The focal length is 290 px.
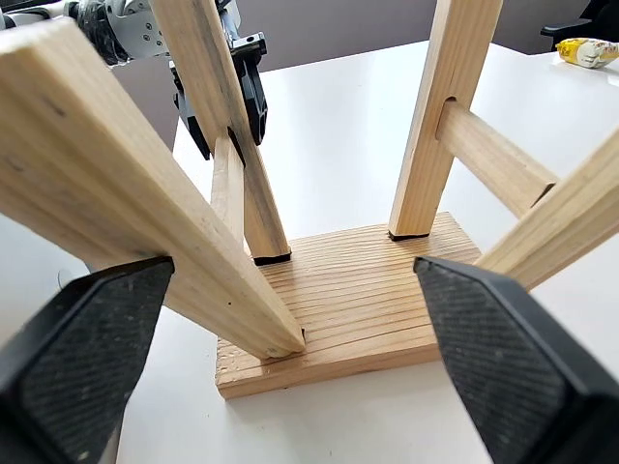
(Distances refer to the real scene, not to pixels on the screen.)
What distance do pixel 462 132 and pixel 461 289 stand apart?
0.508 feet

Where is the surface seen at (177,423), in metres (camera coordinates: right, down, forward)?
(-0.091, 0.126, 0.211)

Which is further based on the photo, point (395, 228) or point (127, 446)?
point (395, 228)

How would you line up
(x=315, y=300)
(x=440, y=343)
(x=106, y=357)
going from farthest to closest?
(x=315, y=300) > (x=440, y=343) > (x=106, y=357)

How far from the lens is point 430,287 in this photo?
3.63 inches

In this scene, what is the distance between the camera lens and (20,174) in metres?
0.071

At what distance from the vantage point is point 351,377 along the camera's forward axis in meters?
0.215

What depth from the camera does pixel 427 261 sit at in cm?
9.4

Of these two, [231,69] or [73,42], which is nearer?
[73,42]

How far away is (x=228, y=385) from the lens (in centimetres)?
20.6

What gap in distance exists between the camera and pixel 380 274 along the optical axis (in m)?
0.251

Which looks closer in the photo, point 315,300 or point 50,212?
point 50,212

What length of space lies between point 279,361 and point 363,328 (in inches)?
2.58

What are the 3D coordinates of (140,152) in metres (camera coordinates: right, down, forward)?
(-0.043, -0.026, 0.079)

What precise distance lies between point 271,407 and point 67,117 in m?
0.205

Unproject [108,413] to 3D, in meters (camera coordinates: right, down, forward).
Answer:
(-0.044, 0.038, 0.067)

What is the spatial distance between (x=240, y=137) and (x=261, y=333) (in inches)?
5.37

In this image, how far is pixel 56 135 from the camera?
2.64 inches

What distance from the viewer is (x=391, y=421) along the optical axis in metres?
0.193

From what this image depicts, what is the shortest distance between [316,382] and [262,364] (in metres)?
0.043

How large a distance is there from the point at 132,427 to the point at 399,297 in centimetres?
22.1

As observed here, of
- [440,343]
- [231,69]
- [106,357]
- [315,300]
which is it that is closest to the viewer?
[106,357]

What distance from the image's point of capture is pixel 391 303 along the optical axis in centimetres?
22.9
